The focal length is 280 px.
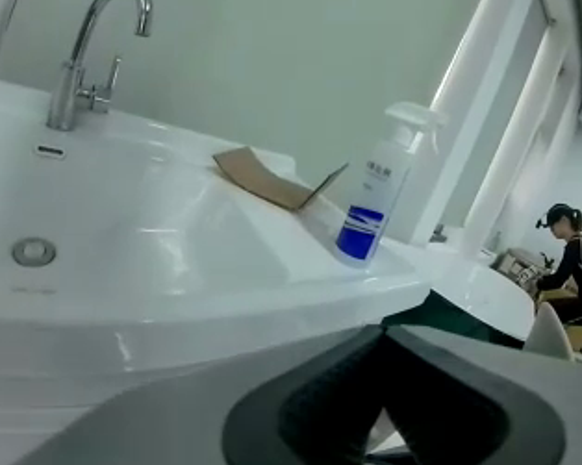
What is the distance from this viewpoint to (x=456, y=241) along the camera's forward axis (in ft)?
6.696

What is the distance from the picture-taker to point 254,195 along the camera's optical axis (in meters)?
0.551

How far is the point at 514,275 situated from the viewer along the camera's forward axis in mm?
2117

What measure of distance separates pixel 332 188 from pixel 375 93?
16.90 inches

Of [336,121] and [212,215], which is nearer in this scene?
[212,215]

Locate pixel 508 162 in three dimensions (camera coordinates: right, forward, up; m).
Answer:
(1.673, 1.674, 0.526)

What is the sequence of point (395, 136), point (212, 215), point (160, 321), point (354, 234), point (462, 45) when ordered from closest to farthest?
1. point (160, 321)
2. point (395, 136)
3. point (354, 234)
4. point (212, 215)
5. point (462, 45)

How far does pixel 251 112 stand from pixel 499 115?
6.016 feet

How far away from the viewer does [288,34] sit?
72.0cm

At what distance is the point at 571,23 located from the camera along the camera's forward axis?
109.1cm

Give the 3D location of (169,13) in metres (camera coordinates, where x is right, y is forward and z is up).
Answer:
(-0.335, 0.572, 0.509)

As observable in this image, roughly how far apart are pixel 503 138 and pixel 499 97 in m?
0.425

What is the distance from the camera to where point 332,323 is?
11.23 inches

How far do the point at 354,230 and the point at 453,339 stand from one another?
0.996 ft

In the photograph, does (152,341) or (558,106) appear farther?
(558,106)

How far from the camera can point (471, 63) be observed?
101.2cm

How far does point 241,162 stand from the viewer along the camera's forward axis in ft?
2.003

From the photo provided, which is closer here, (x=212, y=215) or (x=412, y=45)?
(x=212, y=215)

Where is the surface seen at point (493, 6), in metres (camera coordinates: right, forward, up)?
(0.965, 0.876, 1.169)

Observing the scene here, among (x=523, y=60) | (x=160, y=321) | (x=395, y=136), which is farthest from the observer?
(x=523, y=60)

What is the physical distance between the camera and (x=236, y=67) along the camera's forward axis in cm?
72.0

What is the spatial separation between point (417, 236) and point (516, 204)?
6.011 feet

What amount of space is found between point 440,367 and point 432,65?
1387 mm
